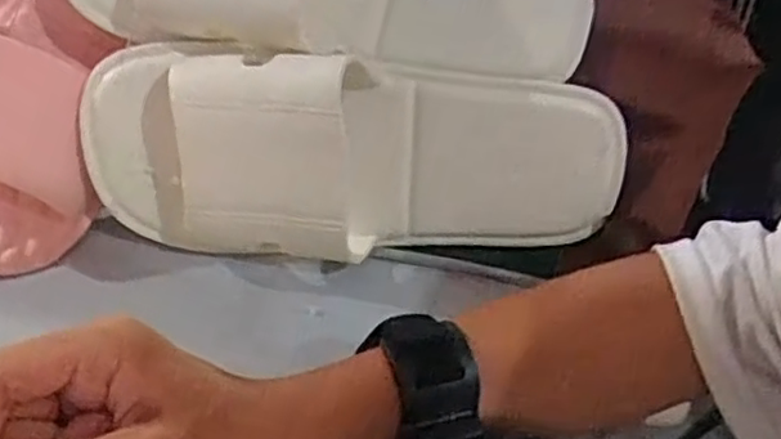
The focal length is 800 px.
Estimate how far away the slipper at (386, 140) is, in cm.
43.2
